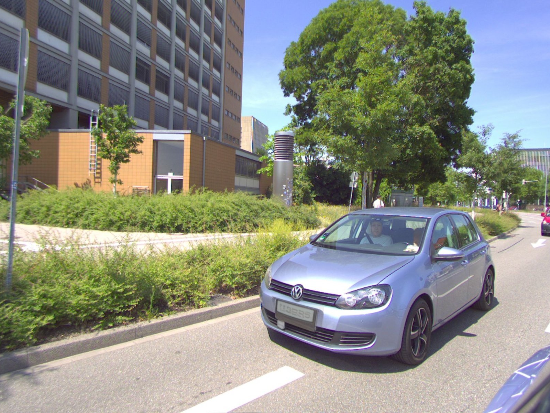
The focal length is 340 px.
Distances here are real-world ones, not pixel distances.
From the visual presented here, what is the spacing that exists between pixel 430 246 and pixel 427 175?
110 feet

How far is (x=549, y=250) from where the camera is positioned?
12.8m

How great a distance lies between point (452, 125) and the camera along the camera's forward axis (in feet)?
96.7

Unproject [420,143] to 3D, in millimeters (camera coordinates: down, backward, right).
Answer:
(-4627, -26910, 11086)

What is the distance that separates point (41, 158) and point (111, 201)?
527 inches

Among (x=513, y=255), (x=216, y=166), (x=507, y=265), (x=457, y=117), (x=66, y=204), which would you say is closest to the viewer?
(x=507, y=265)

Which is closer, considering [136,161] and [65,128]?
[136,161]

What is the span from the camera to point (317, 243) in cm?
437

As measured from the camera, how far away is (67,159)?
2147cm

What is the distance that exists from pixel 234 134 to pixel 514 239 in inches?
1810

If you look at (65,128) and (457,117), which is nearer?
(65,128)

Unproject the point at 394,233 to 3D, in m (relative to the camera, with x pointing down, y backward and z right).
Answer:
(0.46, -6.18, 2.08)

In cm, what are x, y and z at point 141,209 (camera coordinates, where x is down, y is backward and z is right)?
(9, -1251, -503)

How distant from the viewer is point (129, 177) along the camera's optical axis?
20.8 metres

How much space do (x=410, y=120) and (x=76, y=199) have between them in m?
27.1

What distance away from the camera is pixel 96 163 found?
21.1 m

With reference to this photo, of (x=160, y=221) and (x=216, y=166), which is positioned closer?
(x=160, y=221)

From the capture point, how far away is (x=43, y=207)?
1288cm

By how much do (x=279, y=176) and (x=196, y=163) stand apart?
737cm

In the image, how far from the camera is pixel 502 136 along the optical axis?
27205mm

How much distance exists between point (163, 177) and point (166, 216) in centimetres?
937

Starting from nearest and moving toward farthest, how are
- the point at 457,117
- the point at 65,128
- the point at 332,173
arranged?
the point at 65,128 → the point at 457,117 → the point at 332,173

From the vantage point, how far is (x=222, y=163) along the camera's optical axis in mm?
24074
